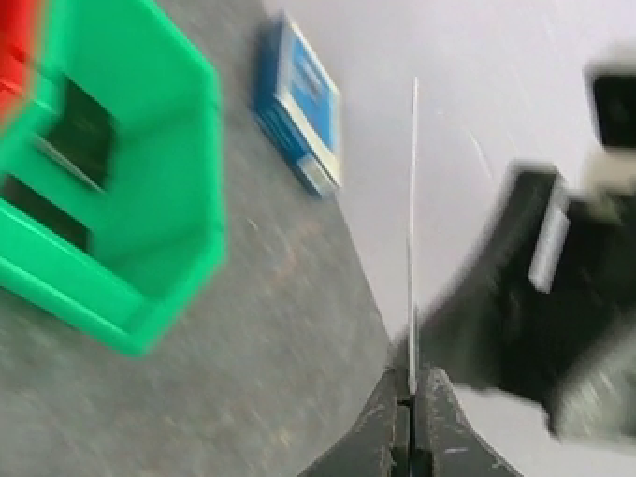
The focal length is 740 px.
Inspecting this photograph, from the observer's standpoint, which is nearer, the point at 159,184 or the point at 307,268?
the point at 159,184

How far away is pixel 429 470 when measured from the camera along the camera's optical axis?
91 mm

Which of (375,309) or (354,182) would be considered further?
(354,182)

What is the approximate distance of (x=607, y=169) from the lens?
0.307 m

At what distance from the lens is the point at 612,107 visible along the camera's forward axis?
0.968 ft

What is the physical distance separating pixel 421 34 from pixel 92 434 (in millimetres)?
638

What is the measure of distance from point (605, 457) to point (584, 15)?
48.0cm

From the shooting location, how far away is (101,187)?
433 mm

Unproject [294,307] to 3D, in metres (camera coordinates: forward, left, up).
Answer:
(0.619, 0.018, -0.058)

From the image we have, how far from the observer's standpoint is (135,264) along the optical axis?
39.0 centimetres

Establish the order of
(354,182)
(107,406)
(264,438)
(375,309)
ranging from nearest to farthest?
1. (107,406)
2. (264,438)
3. (375,309)
4. (354,182)

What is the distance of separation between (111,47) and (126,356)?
17.0 centimetres

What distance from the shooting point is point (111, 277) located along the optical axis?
34.8 cm

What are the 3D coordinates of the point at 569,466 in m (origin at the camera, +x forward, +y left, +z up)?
(0.752, -0.272, -0.248)

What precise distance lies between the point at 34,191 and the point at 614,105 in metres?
0.283

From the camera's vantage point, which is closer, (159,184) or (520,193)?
(520,193)

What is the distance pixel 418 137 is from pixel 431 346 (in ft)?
1.988

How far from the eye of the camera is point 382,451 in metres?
0.097

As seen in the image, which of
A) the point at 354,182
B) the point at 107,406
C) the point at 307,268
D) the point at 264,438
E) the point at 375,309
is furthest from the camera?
the point at 354,182

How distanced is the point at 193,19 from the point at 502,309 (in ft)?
1.583

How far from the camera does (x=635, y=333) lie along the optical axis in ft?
0.732

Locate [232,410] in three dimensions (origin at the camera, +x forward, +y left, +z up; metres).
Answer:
(0.473, 0.053, -0.110)

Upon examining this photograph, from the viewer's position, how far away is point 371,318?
78.2 cm
